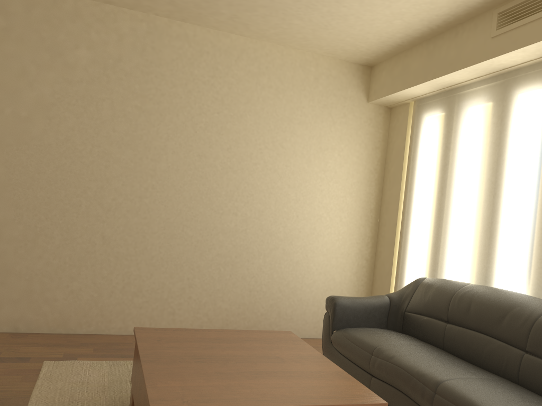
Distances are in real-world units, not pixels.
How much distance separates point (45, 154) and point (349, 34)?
9.65 ft

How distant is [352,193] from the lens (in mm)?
5125

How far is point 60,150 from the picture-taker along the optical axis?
416 centimetres

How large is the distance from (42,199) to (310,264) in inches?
105

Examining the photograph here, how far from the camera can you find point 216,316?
464 cm

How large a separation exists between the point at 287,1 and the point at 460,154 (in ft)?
6.46

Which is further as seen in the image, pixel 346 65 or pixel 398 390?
pixel 346 65

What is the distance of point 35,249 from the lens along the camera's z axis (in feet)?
13.5

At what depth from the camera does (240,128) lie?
469 cm

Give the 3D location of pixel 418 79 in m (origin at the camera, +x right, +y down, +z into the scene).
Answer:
(1.36, -1.14, 4.33)

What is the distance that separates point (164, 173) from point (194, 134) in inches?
18.9

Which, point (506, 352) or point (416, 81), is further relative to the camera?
point (416, 81)

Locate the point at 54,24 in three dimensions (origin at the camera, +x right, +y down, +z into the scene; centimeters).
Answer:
(-190, -157, 413)

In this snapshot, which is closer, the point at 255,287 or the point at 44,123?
the point at 44,123

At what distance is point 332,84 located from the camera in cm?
502

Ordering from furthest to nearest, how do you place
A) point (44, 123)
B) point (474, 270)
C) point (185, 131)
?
point (185, 131), point (44, 123), point (474, 270)

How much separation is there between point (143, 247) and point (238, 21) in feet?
7.49

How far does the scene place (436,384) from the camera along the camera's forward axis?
8.54 ft

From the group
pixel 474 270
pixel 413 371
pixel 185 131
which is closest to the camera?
pixel 413 371

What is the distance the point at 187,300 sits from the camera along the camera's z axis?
4.55 metres

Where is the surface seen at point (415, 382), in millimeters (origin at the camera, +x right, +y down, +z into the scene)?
(842, 1049, 2739)

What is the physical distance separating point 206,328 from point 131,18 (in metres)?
3.02

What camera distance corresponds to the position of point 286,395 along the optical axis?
2062 millimetres
